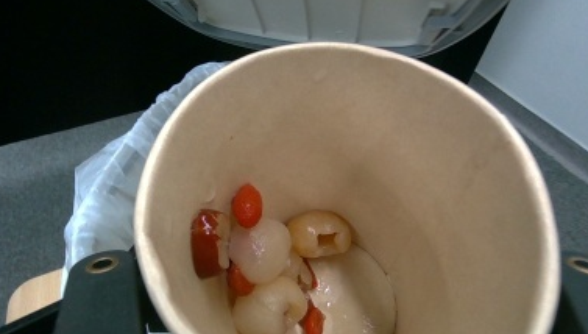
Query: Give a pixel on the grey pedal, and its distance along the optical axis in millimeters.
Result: Grey pedal not found
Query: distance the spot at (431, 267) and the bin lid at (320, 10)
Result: 163 millimetres
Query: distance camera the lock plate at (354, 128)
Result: Not found
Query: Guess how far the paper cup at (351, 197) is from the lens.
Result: 152 millimetres
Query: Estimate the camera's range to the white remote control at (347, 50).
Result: Not in frame
